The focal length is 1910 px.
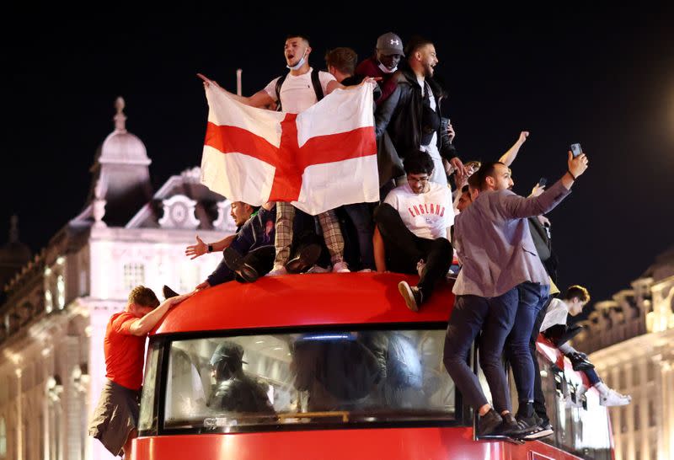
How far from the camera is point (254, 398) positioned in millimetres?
15461

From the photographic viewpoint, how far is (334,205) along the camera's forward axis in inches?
672

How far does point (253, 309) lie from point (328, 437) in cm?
143

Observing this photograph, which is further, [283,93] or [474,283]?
[283,93]

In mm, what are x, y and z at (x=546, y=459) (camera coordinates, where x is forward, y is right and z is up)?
(16109, 1764, -1935)

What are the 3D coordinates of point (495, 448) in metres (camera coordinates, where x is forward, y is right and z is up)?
(14.71, 1.22, -1.68)

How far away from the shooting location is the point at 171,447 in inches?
608

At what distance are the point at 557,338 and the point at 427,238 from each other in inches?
112

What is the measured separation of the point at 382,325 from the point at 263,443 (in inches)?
53.7

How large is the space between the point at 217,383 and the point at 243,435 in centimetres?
57

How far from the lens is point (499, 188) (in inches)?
590

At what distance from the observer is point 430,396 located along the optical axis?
598 inches

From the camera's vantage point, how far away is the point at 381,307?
1559 cm

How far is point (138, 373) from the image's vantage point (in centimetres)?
1684

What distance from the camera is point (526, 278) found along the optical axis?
1474 centimetres

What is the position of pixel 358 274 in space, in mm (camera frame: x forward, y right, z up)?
(16141, 181, -373)

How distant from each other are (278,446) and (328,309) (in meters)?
1.26

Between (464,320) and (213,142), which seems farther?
(213,142)

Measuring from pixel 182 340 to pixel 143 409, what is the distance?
66 centimetres

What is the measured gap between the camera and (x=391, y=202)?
16.8m
